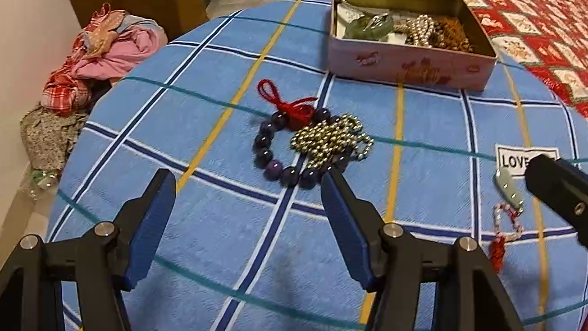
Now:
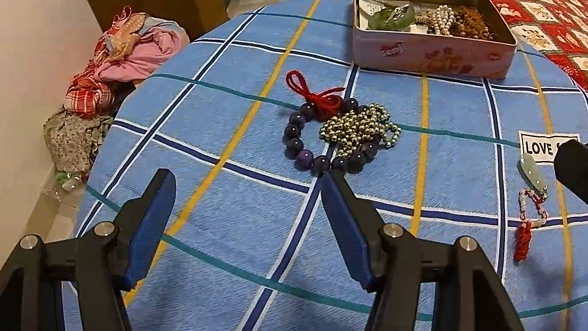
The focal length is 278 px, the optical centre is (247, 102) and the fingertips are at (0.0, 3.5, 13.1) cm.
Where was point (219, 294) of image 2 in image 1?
[187, 303]
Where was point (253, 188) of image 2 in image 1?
[221, 198]
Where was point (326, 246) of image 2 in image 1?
[295, 257]
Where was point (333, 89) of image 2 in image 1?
[305, 98]
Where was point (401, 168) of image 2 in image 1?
[373, 181]
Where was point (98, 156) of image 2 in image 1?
[71, 158]
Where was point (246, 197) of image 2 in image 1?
[214, 207]
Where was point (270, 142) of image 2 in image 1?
[240, 151]
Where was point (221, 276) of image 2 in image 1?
[189, 286]
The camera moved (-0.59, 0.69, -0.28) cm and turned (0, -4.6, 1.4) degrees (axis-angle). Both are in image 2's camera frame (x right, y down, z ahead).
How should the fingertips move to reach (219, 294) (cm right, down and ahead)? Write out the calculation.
Match in image 1: (187, 303)
Lens distortion: too large to triangulate
Depth ≈ 14.0 cm
Right of the camera ≈ -1.7 cm
Down from the camera ≈ 11.7 cm
From the fingertips = (right, down, depth) - fingertips = (-1.7, 11.7, 14.0) - (0.0, 3.5, 13.1) = (-1.7, 8.2, 0.9) cm
Between the fingers? no
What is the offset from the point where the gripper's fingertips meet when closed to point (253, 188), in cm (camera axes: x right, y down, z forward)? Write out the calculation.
Match in image 1: (221, 198)
Lens distortion: too large to triangulate
Depth ≈ 20.1 cm
Right of the camera ≈ 0.5 cm
Down from the camera ≈ 6.5 cm
From the fingertips = (right, down, depth) - fingertips = (0.5, 6.5, 20.1) - (0.0, 3.5, 13.1) = (0.5, 3.0, 7.0) cm
Between the fingers? no
